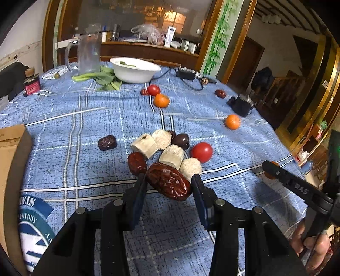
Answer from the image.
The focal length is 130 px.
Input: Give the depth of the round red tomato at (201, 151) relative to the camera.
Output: Looks like 17.1 cm.
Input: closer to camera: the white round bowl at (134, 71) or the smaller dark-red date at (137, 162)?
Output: I'd say the smaller dark-red date.
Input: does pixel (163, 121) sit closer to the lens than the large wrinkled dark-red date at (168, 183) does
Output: no
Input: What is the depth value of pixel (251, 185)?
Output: Its depth is about 17.0 cm.
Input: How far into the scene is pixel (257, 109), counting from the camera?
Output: 245.7 cm from the camera.
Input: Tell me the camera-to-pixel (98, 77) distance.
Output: It's about 30.1 cm away.
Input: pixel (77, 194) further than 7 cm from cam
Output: yes
